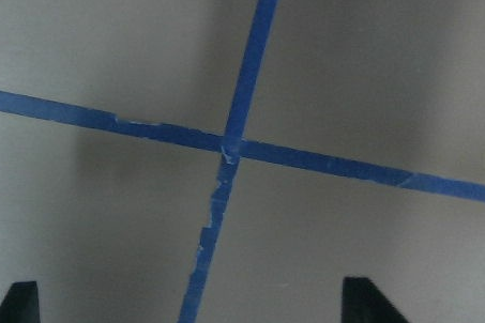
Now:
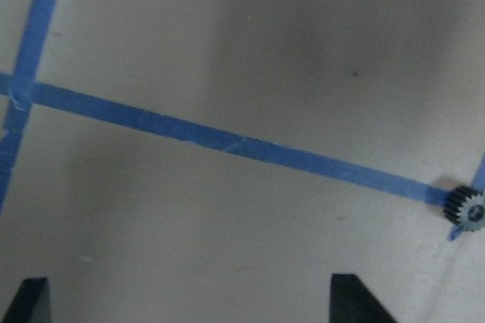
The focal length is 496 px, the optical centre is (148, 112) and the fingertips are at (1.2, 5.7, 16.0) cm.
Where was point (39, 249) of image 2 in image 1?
[245, 280]
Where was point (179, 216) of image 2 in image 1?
[361, 245]
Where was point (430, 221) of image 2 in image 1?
out of view
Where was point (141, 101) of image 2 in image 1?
[329, 148]
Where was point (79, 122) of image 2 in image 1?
[278, 170]
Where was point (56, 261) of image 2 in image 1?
[259, 289]
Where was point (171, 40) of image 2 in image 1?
[352, 95]
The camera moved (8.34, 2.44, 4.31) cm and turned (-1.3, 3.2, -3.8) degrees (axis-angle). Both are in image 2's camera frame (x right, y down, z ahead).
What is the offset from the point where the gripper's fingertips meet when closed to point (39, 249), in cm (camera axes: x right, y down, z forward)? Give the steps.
Match in image 1: (245, 280)
Lens distortion: small
Without the rotation = (245, 280) rotated by (1.3, -3.2, 3.8) degrees = (205, 271)
Disparity in x = 205 - 39 = 166 px
Pixels from centre = 205 - 148 = 57 px
Depth = (focal length * move right - pixels from centre * move ahead) / disparity = (496 * 8.34 - 57 * 4.31) / 166 = (4136.64 - 245.67) / 166 = 3890.97 / 166 = 23.4 cm
Right of the camera = (x - centre x) * depth / focal length = (39 - 148) * 23.4 / 496 = -5.1 cm
Down from the camera = (y - centre y) * depth / focal length = (249 - 112) * 23.4 / 496 = 6.5 cm
Offset = (right, down, depth) - fingertips = (-5.1, 6.5, 23.4) - (1.2, 5.7, 16.0) = (-6.3, 0.8, 7.4) cm
Would closing now pinch that exact spot? no
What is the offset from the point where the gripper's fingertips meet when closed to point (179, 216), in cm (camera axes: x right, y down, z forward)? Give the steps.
Match in image 1: (361, 245)
Lens distortion: small
Without the rotation = (361, 245) rotated by (1.3, -3.2, 3.8) degrees = (319, 243)
Disparity in x = 319 - 179 = 140 px
Pixels from centre = 319 - 148 = 171 px
Depth = (focal length * move right - pixels from centre * move ahead) / disparity = (496 * 8.34 - 171 * 4.31) / 140 = (4136.64 - 737.01) / 140 = 3399.63 / 140 = 24.3 cm
Right of the camera = (x - centre x) * depth / focal length = (179 - 148) * 24.3 / 496 = 1.5 cm
Down from the camera = (y - centre y) * depth / focal length = (216 - 112) * 24.3 / 496 = 5.1 cm
Offset = (right, down, depth) - fingertips = (1.5, 5.1, 24.3) - (1.2, 5.7, 16.0) = (0.3, -0.6, 8.3) cm
Would closing now pinch that exact spot? no
